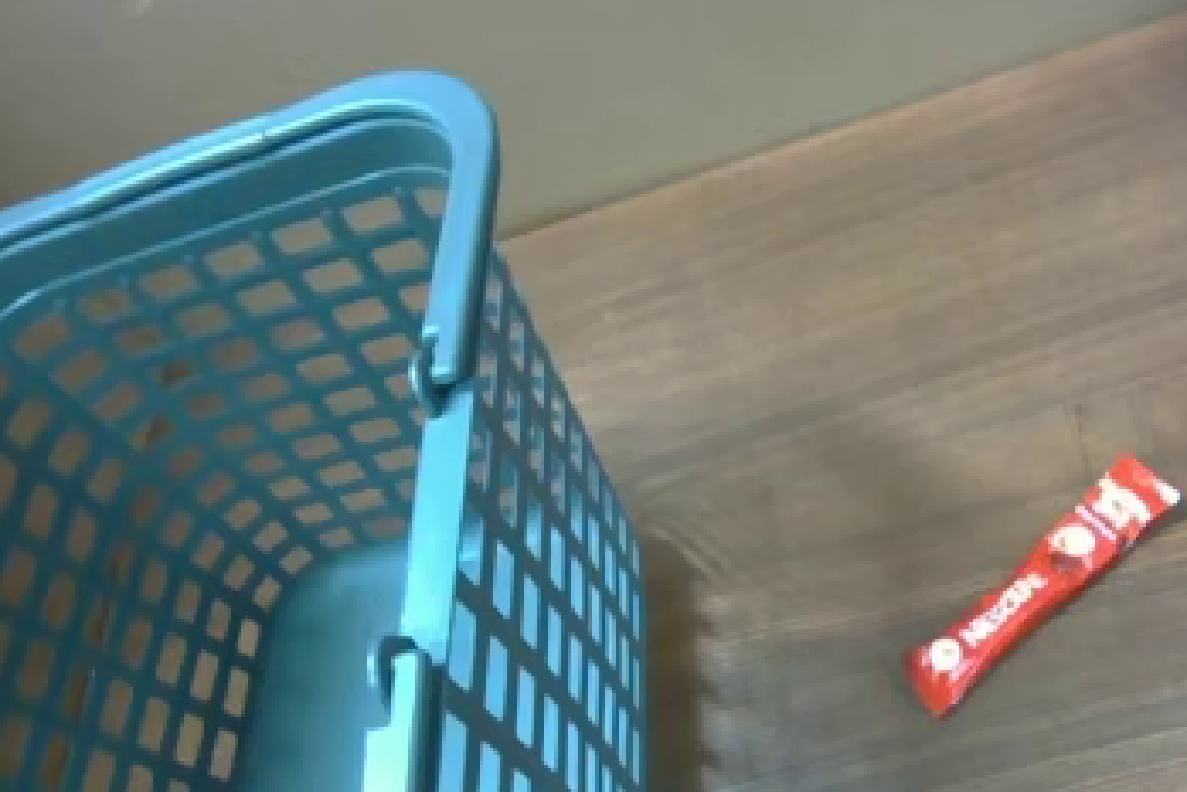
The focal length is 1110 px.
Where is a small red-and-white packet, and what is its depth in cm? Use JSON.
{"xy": [1127, 501], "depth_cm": 52.2}
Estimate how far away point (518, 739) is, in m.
0.354
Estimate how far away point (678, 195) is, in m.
0.766
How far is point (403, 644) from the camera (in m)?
0.288
